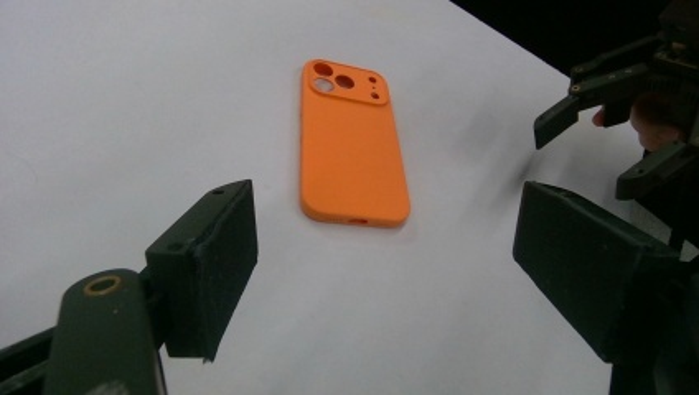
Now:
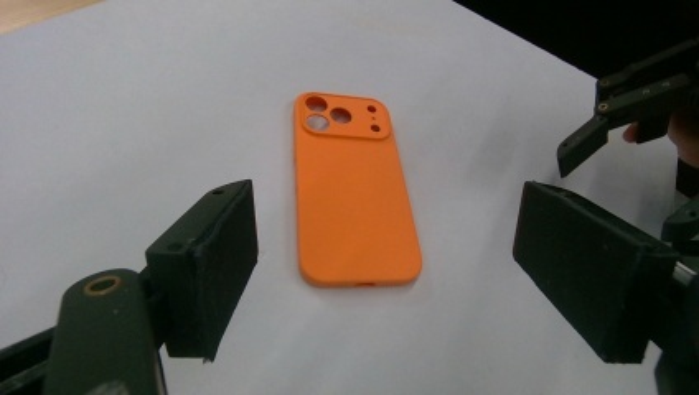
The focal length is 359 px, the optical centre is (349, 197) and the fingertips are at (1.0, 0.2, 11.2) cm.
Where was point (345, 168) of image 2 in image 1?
[346, 124]
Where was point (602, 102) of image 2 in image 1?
[575, 85]
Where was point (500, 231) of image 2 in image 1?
[481, 196]
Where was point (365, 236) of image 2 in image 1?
[361, 180]
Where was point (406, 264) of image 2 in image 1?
[396, 207]
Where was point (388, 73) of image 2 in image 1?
[388, 53]
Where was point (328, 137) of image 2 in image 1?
[333, 98]
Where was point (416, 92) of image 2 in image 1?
[412, 73]
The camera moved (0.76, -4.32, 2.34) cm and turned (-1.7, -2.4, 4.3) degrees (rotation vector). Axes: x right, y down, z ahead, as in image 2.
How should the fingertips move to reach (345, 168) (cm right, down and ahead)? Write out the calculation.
Same point in image 1: (346, 124)
Lens distortion: small
Corrected for the turn = (346, 124) rotated by (1.7, 2.4, -4.3) degrees = (355, 113)
Shift in y = 113 - 168 = -55 px
Pixels from centre = 113 - 197 = -84 px
Depth = (focal length * move down - pixels from centre * move ahead) / shift = (359 * (-4.32) - (-84) * 2.34) / (-55) = (-1550.88 - (-196.56)) / (-55) = -1354.32 / (-55) = 24.6 cm
Right of the camera = (x - centre x) * depth / focal length = (345 - 349) * 24.6 / 359 = -0.3 cm
Down from the camera = (y - centre y) * depth / focal length = (168 - 197) * 24.6 / 359 = -2.0 cm
Offset = (right, down, depth) - fingertips = (-0.3, -2.0, 24.6) - (1.0, 0.2, 11.2) = (-1.3, -2.2, 13.4) cm
Would the fingertips close on that exact spot? no
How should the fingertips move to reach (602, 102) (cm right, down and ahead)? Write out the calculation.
Same point in image 1: (575, 85)
Lens distortion: small
Corrected for the turn = (575, 85) rotated by (1.7, 2.4, -4.3) degrees = (589, 52)
Shift in y = 52 - 102 = -50 px
Pixels from centre = 52 - 197 = -145 px
Depth = (focal length * move down - pixels from centre * move ahead) / shift = (359 * (-4.32) - (-145) * 2.34) / (-50) = (-1550.88 - (-339.3)) / (-50) = -1211.58 / (-50) = 24.2 cm
Right of the camera: about 17.3 cm
Down from the camera: about -6.5 cm
Offset = (right, down, depth) - fingertips = (17.3, -6.5, 24.2) - (1.0, 0.2, 11.2) = (16.3, -6.7, 13.0) cm
Would the fingertips close on that exact spot? no
